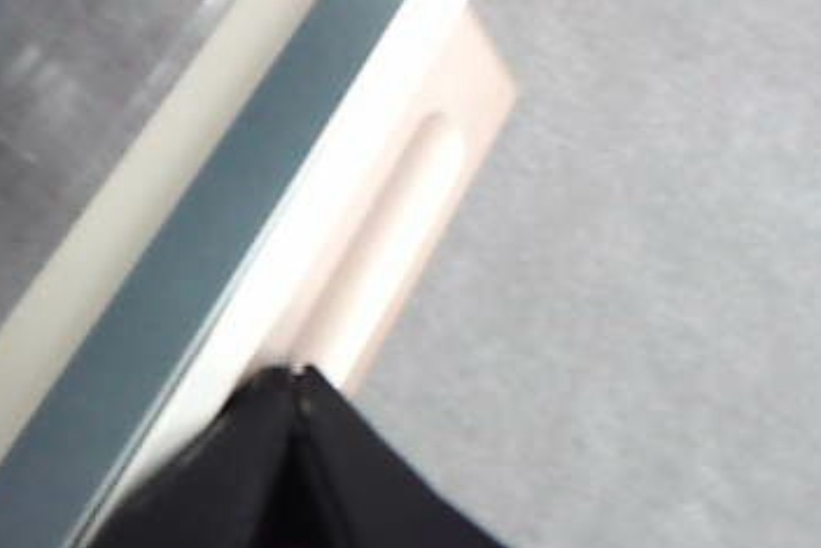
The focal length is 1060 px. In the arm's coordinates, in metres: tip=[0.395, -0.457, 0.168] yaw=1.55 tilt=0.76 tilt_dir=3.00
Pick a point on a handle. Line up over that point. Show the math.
Handle: pixel (400, 220)
Spot straight below the gripper: (226, 543)
Error right in the picture ≈ 0.019 m
Error up in the picture ≈ 0.037 m
Picture right, in the arm's axes = (cos(yaw), sin(yaw)) = (cos(1.55), sin(1.55)) = (0.021, 1.000)
Picture up, in the arm's axes = (-sin(yaw), cos(yaw)) = (-1.000, 0.021)
Move = error right × picture right + error up × picture up = 0.019 × (0.021, 1.000) + 0.037 × (-1.000, 0.021) = (-0.037, 0.020) m
New position = tip + move = (0.395, -0.457) + (-0.037, 0.020) = (0.358, -0.437) m
Distance to move = √((-0.037)² + 0.020²) = 0.042 m
Lined up before the move (within 0.02 m)? 0.042 ≥ 0.02, so no
